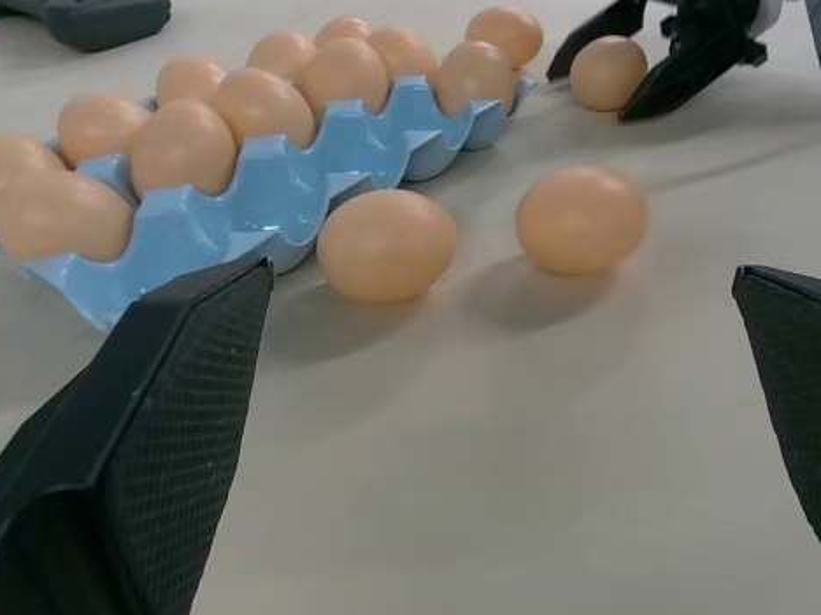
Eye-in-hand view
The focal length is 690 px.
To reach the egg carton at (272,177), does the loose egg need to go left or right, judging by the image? left
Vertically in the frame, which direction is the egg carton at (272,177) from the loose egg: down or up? down
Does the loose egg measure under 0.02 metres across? No
